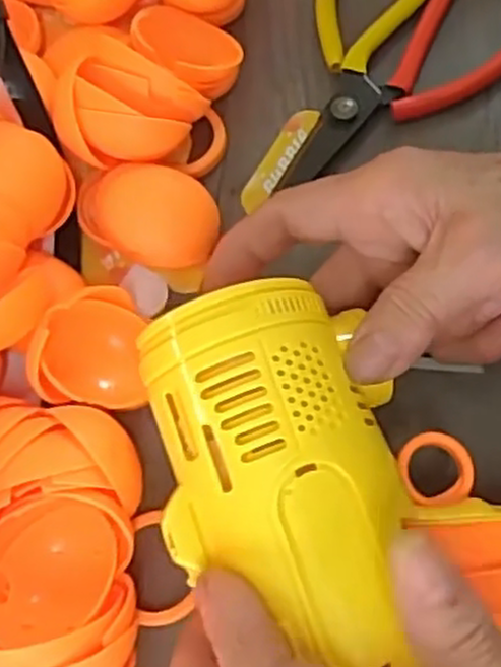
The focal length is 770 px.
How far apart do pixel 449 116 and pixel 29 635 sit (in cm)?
23.3

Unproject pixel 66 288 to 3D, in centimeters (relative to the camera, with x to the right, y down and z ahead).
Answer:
(-6.2, -1.6, 28.1)

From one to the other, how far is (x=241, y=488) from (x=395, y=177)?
10.1 cm

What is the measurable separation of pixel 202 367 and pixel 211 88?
131 millimetres

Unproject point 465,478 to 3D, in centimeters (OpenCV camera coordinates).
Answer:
(6.8, 4.6, 23.8)

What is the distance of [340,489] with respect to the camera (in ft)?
0.68

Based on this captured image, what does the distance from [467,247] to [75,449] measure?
0.438ft

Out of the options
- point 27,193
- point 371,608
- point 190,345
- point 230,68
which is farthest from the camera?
point 230,68

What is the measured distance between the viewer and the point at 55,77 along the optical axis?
0.30 metres

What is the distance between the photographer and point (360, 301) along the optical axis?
25.9cm

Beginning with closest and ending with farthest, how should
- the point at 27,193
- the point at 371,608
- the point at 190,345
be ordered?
1. the point at 371,608
2. the point at 190,345
3. the point at 27,193

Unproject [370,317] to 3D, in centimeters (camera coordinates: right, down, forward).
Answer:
(3.7, -0.5, 23.2)

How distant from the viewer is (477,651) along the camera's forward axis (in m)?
0.18

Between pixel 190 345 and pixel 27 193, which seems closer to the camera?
pixel 190 345

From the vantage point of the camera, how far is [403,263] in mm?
246

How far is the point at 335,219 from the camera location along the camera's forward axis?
0.778 ft

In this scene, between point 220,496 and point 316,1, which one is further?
point 316,1

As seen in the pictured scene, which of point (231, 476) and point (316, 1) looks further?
point (316, 1)

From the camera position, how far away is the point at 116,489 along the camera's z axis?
251 millimetres

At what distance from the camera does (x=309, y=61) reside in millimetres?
314

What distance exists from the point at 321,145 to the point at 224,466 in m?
0.14

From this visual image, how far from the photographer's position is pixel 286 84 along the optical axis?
31.3 centimetres
